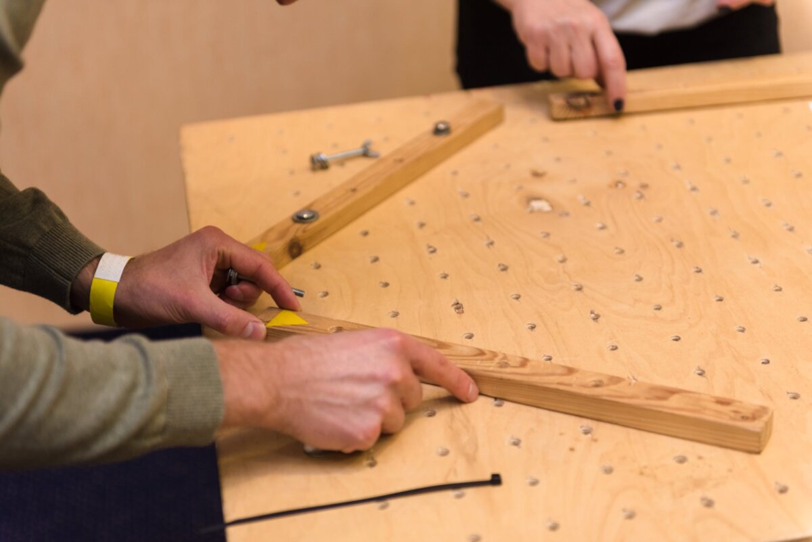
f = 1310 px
For the black cable tie @ 354,502 versus the yellow paper wristband, closer to the camera is the black cable tie.
The real-world distance between the diagonal wooden batten @ 589,392 and the knit cuff @ 191,392 is approximately thirty-two centimetres.
The camera sees the diagonal wooden batten @ 589,392 at a depth of one hundred seven centimetres.
The knit cuff @ 191,392 has a depth from the camera of one hundred one centimetres.
